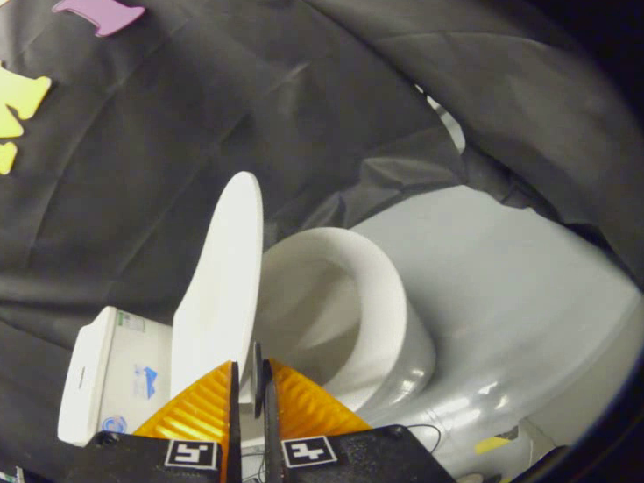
When the spot at x=44, y=168 and the spot at x=274, y=237 are compared by camera distance, the farther is the spot at x=274, y=237.
In this photo, of the spot at x=321, y=153 and the spot at x=342, y=89, the more distant one is the spot at x=321, y=153.
The spot at x=42, y=344 appears at a camera distance of 78.0 cm.
